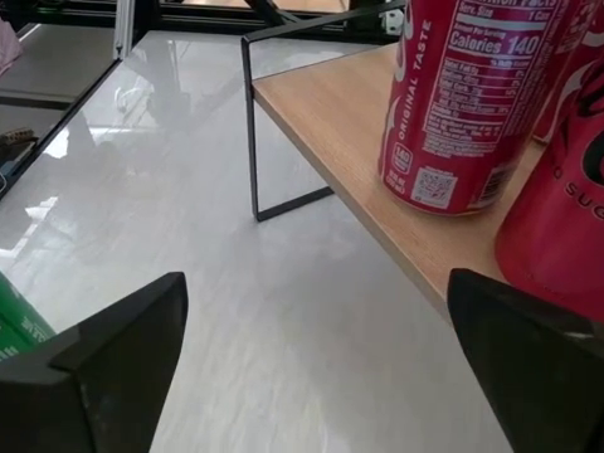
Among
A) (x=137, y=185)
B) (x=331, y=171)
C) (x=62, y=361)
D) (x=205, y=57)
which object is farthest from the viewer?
(x=205, y=57)

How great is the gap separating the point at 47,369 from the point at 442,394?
295 mm

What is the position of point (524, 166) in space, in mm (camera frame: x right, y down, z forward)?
(129, -35, 244)

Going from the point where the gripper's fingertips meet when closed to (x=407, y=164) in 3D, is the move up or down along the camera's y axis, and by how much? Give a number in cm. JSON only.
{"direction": "up", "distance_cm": 4.8}

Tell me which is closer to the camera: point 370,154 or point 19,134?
point 370,154

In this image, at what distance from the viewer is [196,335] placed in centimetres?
32.2

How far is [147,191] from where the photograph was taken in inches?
16.77

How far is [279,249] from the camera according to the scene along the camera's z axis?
0.383 metres

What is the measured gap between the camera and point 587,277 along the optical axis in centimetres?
14.7

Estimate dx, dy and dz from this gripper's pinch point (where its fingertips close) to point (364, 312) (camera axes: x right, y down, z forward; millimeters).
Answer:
(47, 53, 232)

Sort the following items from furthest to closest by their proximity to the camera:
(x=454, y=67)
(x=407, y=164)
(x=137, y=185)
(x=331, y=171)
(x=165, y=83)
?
(x=165, y=83) > (x=137, y=185) > (x=331, y=171) > (x=407, y=164) > (x=454, y=67)

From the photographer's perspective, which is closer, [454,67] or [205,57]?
[454,67]

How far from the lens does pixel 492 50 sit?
14.3 cm

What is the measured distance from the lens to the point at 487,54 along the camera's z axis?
0.144 meters

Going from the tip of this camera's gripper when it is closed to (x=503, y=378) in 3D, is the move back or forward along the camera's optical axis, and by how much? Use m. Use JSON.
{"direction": "back", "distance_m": 0.022}

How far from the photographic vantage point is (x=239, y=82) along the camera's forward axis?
1.917 ft

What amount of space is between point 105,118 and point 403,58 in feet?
1.499

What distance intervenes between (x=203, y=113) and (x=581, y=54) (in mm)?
421

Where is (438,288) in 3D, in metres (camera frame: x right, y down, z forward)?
(0.060, 0.027, 0.185)

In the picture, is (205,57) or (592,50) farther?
(205,57)

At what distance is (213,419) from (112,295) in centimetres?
14.0

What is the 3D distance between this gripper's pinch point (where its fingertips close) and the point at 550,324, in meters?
0.053

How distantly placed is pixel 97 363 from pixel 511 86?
158 mm

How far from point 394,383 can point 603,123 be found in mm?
232

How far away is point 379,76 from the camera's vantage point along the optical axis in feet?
0.998

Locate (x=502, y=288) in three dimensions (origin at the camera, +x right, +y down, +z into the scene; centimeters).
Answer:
(4.4, 1.4, 9.3)

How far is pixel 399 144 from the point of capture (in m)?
0.195
